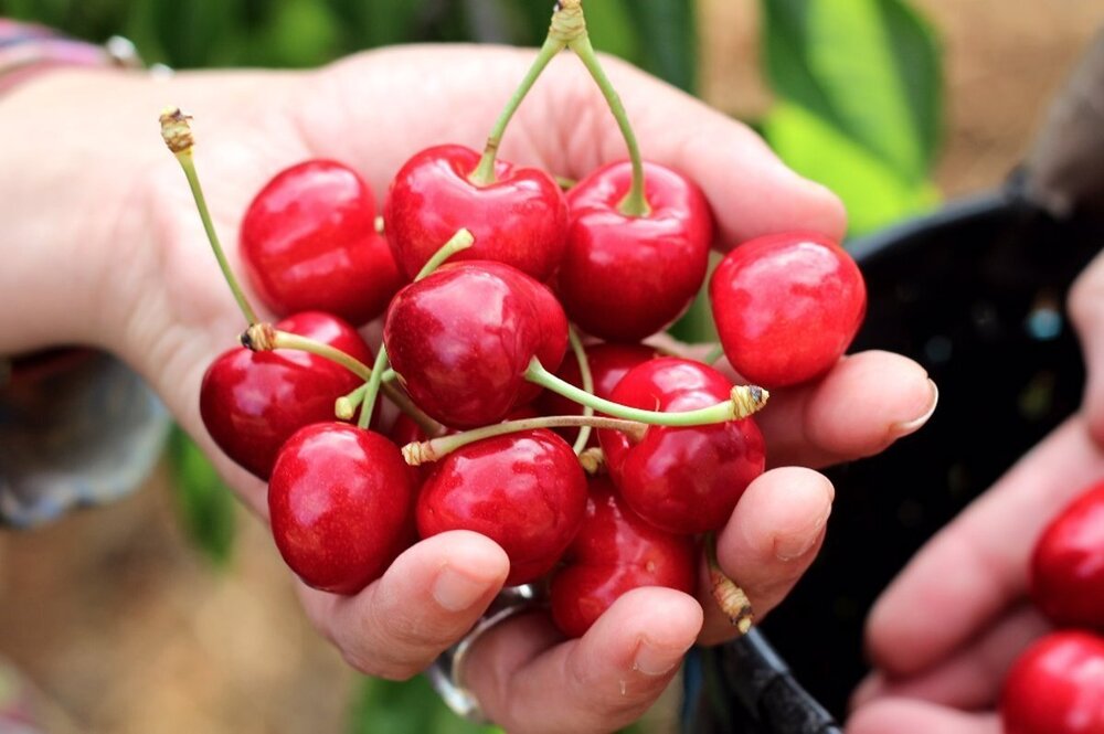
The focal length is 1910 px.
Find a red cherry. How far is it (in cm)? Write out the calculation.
Pixel: (474, 340)
Edge pixels: (394, 369), (562, 309)
Size in pixels = sqrt((562 - 394)**2 + (369 - 309)**2) = 178 px
Physical size ~ 2.4 cm
Distance = focal length * physical size / size in pixels = 1910 * 2.4 / 178 = 25.8 cm
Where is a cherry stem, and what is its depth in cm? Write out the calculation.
Pixel: (698, 416)
Edge pixels: (526, 379), (757, 410)
Size in pixels = sqrt((757 - 526)**2 + (410 - 379)**2) = 233 px
Physical size ~ 3.2 cm
Distance = focal length * physical size / size in pixels = 1910 * 3.2 / 233 = 26.2 cm
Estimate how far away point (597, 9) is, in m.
0.393
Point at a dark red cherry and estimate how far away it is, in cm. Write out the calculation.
Pixel: (475, 208)
Edge pixels: (386, 199), (565, 227)
Size in pixels = sqrt((565 - 386)**2 + (227 - 199)**2) = 181 px
Physical size ~ 2.7 cm
Distance = focal length * physical size / size in pixels = 1910 * 2.7 / 181 = 28.5 cm
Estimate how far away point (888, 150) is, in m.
0.392
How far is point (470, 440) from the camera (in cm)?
26.3
